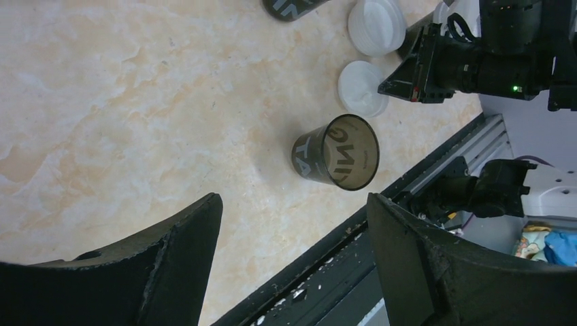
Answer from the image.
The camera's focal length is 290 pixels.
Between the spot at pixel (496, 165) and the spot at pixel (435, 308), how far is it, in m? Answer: It comes to 0.485 meters.
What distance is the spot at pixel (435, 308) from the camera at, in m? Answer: I'd estimate 0.078 meters.
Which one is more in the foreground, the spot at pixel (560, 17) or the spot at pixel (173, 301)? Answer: The spot at pixel (173, 301), it seems.
